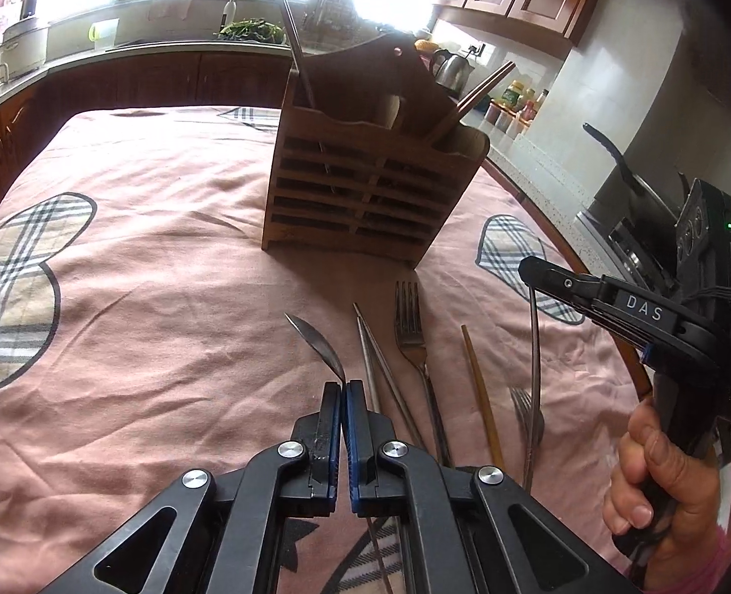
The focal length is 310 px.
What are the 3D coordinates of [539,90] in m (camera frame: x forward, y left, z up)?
(0.928, -0.745, 0.866)

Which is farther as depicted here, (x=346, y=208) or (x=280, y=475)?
(x=346, y=208)

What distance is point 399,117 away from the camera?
0.566ft

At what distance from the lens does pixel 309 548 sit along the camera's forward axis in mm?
114

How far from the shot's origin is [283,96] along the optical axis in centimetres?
104.1

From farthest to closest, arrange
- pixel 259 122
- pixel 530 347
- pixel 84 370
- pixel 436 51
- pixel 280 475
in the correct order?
pixel 436 51, pixel 259 122, pixel 530 347, pixel 84 370, pixel 280 475

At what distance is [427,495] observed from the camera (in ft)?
0.188

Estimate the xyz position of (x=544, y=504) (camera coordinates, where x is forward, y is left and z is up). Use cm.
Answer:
(16.9, -14.3, -15.6)

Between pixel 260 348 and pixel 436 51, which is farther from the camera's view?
pixel 436 51

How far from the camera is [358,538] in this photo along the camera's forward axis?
125 mm

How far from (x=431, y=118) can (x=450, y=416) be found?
23.3 cm

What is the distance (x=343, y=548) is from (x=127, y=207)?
302 mm

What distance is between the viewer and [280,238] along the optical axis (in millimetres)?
233

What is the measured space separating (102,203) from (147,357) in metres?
0.175

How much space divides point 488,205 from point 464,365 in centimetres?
32.8

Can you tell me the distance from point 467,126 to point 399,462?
241 millimetres

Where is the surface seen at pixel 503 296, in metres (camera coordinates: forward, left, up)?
(0.310, -0.148, 0.001)

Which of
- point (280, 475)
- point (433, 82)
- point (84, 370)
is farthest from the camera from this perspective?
point (433, 82)

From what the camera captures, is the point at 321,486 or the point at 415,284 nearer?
the point at 321,486

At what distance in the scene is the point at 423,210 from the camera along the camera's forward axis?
0.237 meters

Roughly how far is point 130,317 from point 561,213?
0.635 meters

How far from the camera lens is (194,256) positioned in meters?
0.202

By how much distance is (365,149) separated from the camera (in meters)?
0.187
